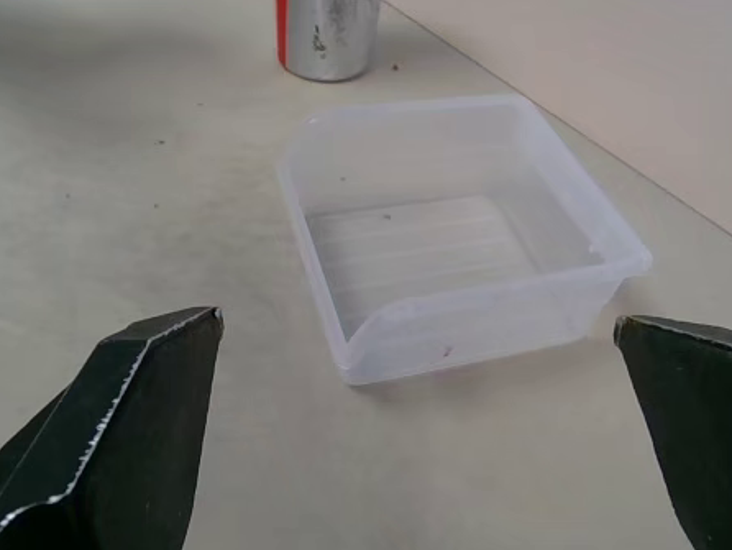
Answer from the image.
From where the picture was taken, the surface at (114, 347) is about 75 mm away.
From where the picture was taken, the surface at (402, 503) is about 198 mm away.
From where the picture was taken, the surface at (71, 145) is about 300 mm away.
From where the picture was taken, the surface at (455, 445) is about 213 mm away.
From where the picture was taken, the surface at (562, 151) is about 279 mm away.
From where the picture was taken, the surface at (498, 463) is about 209 mm away.
